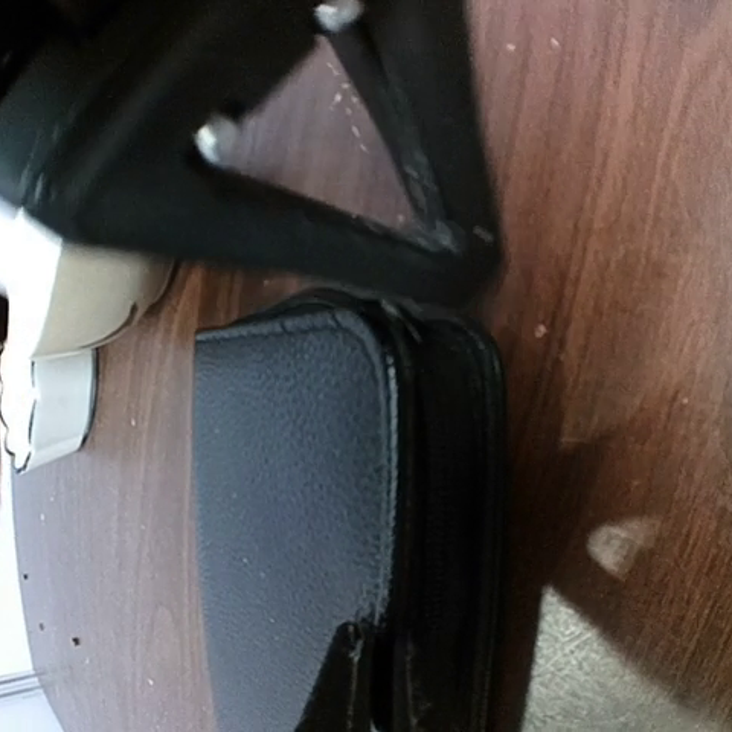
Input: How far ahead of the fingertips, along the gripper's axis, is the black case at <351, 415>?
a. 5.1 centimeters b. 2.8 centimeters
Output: b
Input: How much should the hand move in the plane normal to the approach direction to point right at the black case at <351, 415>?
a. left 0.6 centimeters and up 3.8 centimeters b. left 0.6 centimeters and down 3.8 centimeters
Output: a
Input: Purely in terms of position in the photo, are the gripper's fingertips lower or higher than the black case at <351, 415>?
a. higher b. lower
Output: b
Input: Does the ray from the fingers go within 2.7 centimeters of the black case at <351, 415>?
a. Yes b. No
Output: b
